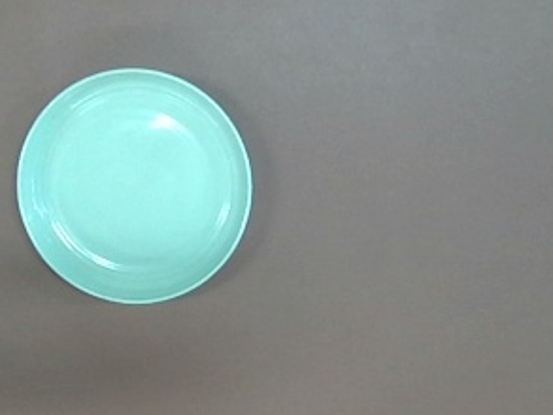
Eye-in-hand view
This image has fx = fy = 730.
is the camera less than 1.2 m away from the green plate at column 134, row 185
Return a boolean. True
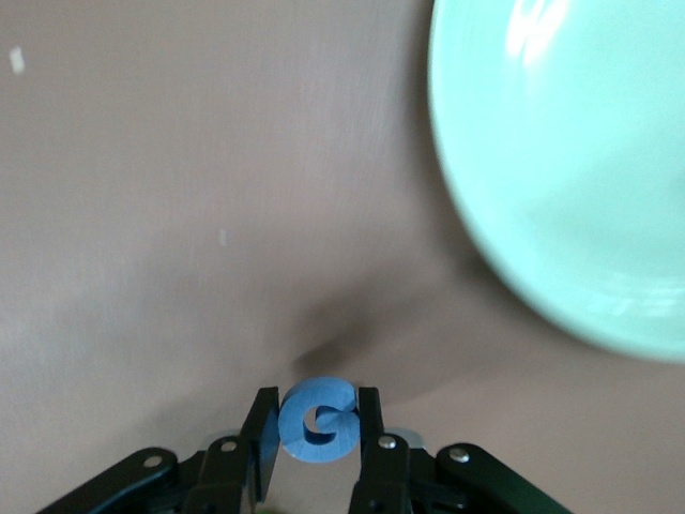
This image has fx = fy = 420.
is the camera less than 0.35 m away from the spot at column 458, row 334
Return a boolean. True
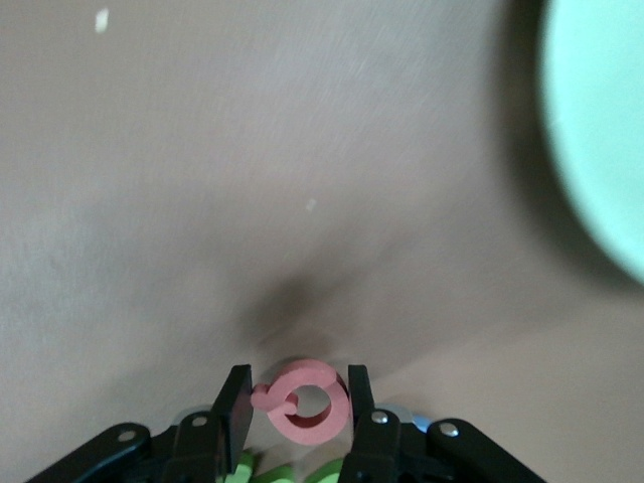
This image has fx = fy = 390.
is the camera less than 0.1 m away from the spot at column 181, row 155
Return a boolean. False
